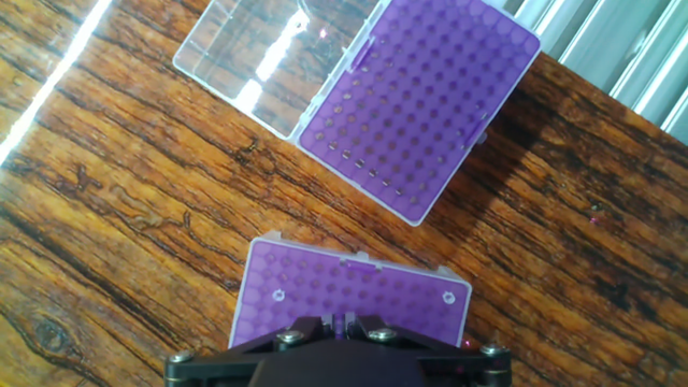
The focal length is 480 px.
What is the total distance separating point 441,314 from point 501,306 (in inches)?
2.51

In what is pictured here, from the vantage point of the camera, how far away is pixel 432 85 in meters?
0.262

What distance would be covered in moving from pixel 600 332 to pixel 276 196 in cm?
22.3

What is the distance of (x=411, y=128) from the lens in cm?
26.2

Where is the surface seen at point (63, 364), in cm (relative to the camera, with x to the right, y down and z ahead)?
(-18.1, 11.2, 31.1)

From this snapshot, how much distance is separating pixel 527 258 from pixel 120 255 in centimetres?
25.8

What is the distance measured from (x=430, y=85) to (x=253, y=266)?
0.138m

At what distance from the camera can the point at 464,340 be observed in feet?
1.016

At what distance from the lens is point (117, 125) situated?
30.7cm

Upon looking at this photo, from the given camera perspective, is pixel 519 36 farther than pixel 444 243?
No

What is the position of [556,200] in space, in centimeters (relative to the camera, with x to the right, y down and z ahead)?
(13.2, 0.7, 30.7)

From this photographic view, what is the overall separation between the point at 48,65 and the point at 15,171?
7.0 cm

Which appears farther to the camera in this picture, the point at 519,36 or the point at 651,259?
the point at 651,259

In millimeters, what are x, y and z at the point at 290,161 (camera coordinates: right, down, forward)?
(-36, -17, 308)

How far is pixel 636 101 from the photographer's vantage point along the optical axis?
30.8 centimetres

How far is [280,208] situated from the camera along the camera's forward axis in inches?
12.14

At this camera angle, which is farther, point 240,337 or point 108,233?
point 108,233

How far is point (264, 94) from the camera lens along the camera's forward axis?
1.001ft

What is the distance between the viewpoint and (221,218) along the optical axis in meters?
0.309

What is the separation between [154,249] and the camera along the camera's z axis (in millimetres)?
309

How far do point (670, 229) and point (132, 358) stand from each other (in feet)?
1.149
